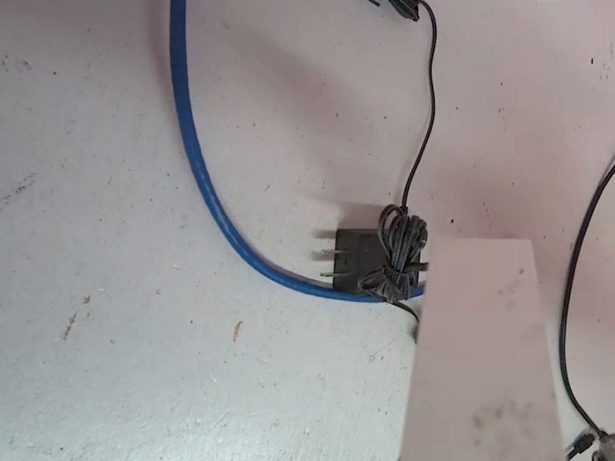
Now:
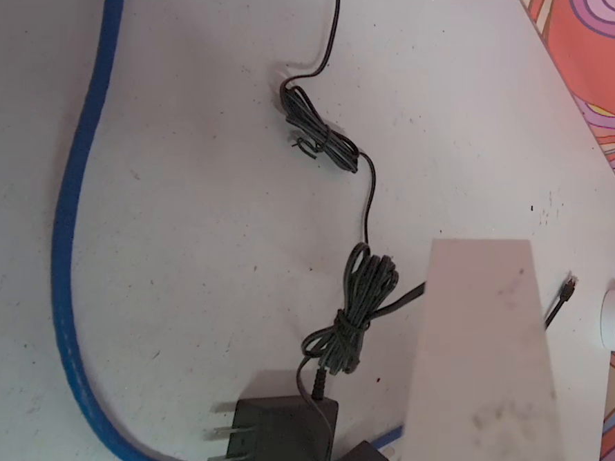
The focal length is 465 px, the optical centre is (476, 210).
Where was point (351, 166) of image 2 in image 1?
[412, 14]
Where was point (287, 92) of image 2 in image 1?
out of view
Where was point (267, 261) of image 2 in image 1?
[346, 108]
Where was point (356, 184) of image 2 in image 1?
[418, 33]
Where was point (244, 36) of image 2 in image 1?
out of view
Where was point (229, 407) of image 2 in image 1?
[330, 235]
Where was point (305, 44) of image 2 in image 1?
out of view
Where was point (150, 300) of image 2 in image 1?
[255, 140]
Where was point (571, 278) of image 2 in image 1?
out of view
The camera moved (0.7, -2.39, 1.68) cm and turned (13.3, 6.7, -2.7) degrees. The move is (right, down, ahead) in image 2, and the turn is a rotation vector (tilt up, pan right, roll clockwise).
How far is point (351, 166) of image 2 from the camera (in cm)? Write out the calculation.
In image 1: (412, 14)
Lens distortion: small, but non-square pixels can throw off triangulation
Depth by eye ~ 30.0 cm
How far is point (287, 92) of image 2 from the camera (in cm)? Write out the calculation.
In image 1: out of view, so can't triangulate
Depth by eye ~ 26.1 cm
